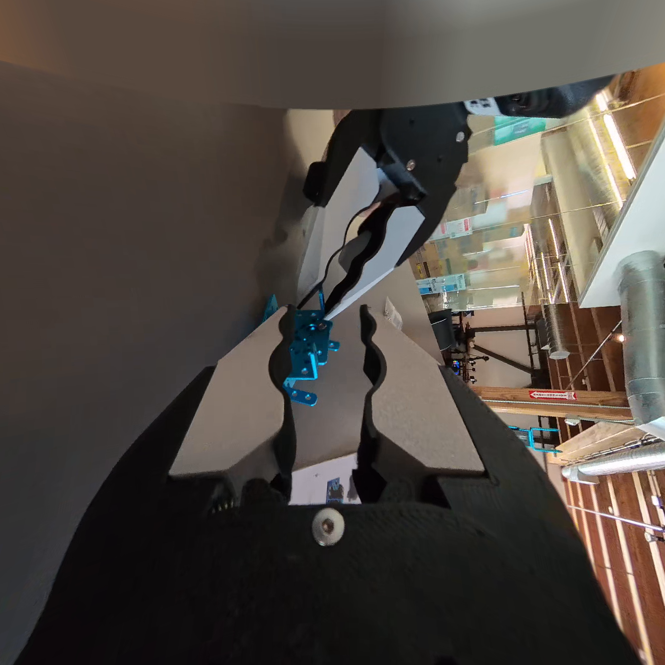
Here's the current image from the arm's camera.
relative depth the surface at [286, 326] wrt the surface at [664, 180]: -211.1 centimetres
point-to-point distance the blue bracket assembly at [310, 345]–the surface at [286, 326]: 5.3 centimetres
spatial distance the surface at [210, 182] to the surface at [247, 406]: 13.2 centimetres
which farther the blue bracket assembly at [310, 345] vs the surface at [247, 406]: the blue bracket assembly at [310, 345]
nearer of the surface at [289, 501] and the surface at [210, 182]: the surface at [210, 182]
